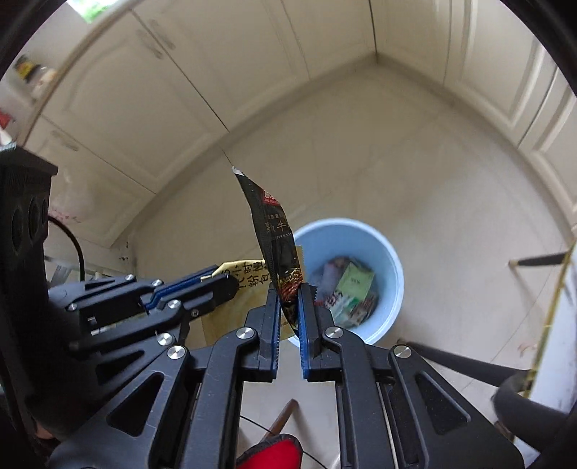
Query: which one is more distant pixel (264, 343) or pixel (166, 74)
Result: My answer is pixel (166, 74).
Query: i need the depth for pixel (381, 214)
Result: Somewhere near 61.1 cm.
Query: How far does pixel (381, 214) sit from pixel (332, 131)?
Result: 37.0 cm or so.
